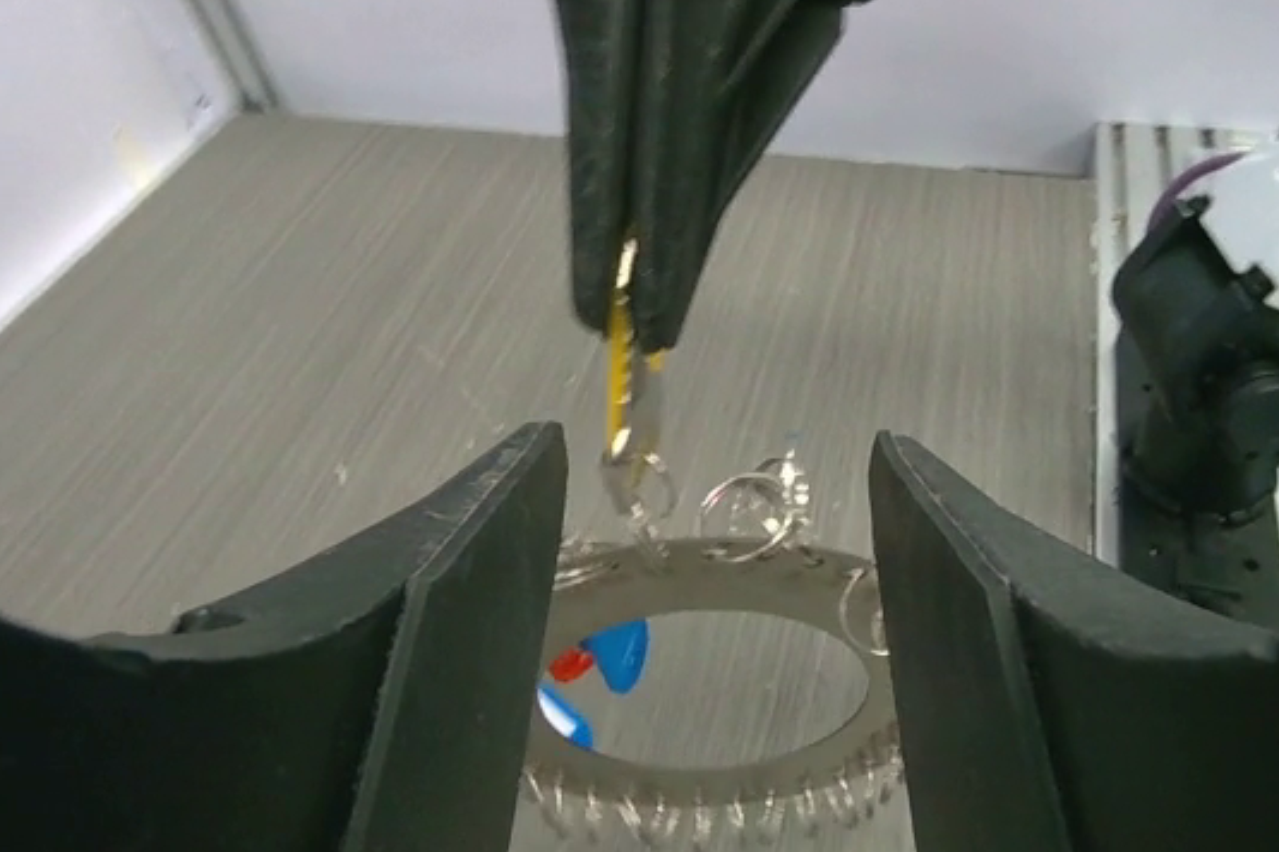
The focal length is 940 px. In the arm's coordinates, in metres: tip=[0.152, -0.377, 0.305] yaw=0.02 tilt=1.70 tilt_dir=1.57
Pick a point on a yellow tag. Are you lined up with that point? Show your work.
Yellow tag: pixel (617, 358)
Where the gripper would land if it went straight down: below the image
Gap right in the image ≈ -0.015 m
Gap up in the image ≈ 0.012 m
Image right, in the arm's axes = (cos(yaw), sin(yaw)) = (cos(0.02), sin(0.02)) = (1.000, 0.020)
Image up, in the arm's axes = (-sin(yaw), cos(yaw)) = (-0.020, 1.000)
Move = gap right · image right + gap up · image up = -0.015 · (1.000, 0.020) + 0.012 · (-0.020, 1.000) = (-0.015, 0.012) m
Target = tip + move = (0.152, -0.377) + (-0.015, 0.012) = (0.137, -0.365) m
Distance to move = √((-0.015)² + 0.012²) = 0.019 m
Lined up (within 0.02 m)? 0.019 < 0.02, so yes
